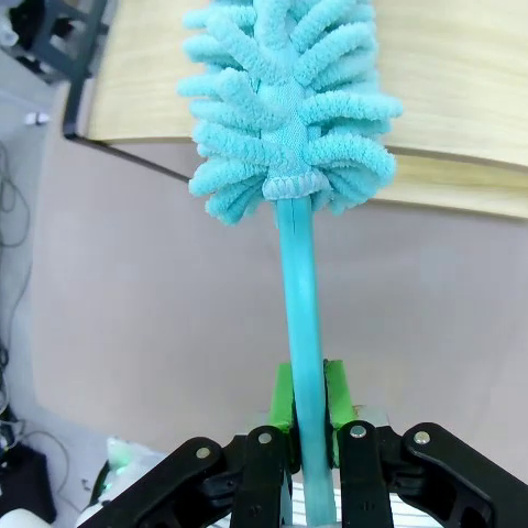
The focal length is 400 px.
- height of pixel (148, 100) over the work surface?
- 34.0 cm
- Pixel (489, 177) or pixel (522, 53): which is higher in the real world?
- pixel (522, 53)
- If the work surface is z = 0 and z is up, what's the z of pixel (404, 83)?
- 34.2 cm
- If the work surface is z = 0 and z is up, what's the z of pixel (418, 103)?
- 34.2 cm
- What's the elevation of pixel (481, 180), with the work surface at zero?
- 16.1 cm
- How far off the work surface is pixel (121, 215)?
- 0.0 cm
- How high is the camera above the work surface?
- 51.7 cm
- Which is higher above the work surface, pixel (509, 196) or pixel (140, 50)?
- pixel (140, 50)
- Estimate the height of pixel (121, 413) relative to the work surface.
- 0.0 cm
